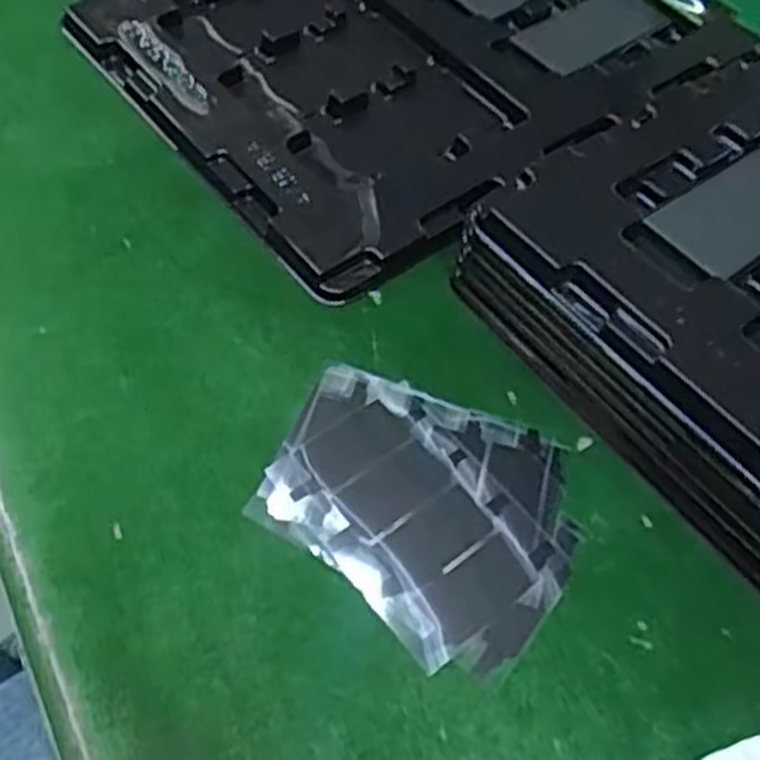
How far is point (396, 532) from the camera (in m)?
0.295
